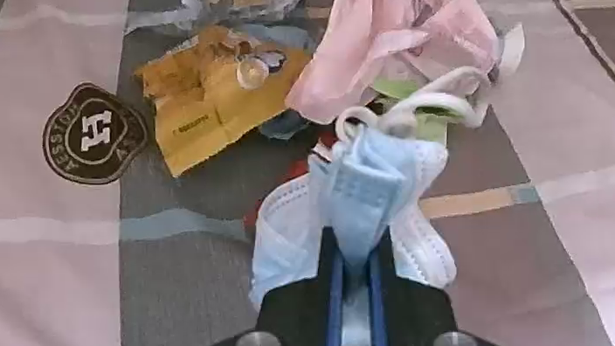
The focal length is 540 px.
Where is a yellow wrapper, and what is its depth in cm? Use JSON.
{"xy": [217, 94], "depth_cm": 28.9}
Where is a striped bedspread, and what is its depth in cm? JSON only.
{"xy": [43, 247], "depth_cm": 26.6}
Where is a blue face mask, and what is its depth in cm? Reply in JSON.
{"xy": [375, 190], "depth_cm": 12.0}
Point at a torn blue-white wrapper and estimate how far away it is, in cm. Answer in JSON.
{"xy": [235, 3], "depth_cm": 41.9}
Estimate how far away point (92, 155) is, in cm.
31.7
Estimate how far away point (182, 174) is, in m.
0.319
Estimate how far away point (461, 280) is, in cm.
29.8
